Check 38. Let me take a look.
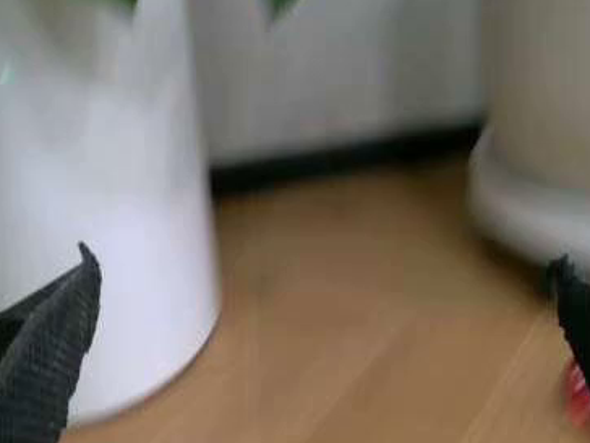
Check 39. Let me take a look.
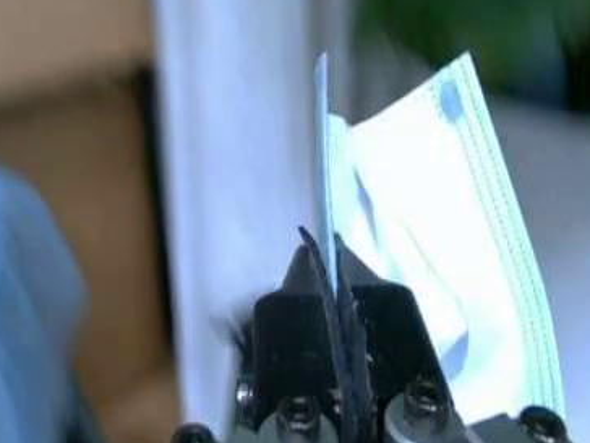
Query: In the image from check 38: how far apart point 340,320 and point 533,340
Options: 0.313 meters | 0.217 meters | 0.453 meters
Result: 0.217 meters
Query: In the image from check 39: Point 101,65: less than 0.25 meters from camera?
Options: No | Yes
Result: No
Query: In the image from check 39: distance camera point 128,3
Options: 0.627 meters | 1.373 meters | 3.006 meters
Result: 0.627 meters
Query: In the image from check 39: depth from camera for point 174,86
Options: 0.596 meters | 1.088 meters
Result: 0.596 meters
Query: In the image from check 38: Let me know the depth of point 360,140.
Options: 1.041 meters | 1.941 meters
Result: 1.041 meters
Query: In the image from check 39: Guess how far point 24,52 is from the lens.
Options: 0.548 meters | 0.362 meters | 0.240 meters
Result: 0.548 meters
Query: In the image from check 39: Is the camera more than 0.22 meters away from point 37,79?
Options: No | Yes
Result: Yes
